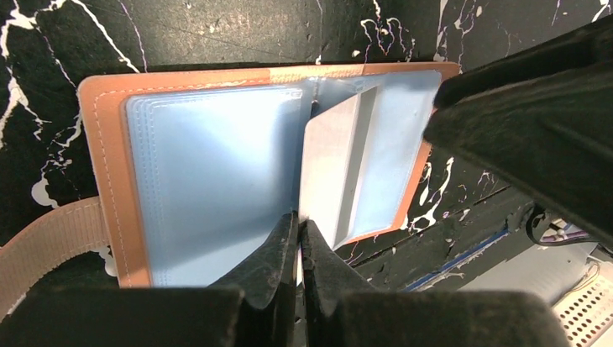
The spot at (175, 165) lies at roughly 0.122 m from the camera.
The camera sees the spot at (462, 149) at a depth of 0.126 m.
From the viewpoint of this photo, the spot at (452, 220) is 0.278 m away.
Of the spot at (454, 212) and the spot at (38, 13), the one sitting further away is the spot at (454, 212).
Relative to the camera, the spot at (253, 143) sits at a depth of 0.135 m.
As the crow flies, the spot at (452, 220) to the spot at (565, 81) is 0.190 m.
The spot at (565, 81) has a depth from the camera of 0.102 m.
